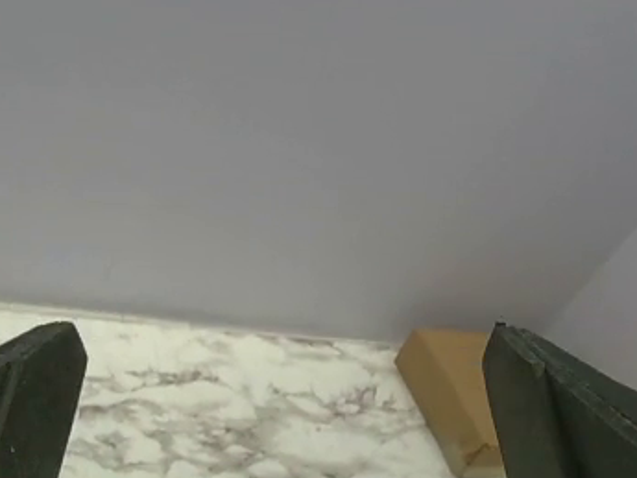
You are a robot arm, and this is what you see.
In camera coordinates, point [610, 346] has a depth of 1012 mm.
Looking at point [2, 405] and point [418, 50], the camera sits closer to point [2, 405].
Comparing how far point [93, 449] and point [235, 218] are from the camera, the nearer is point [93, 449].
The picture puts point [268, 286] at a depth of 849 mm.
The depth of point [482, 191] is 861 mm.
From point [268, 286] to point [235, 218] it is 117 mm.
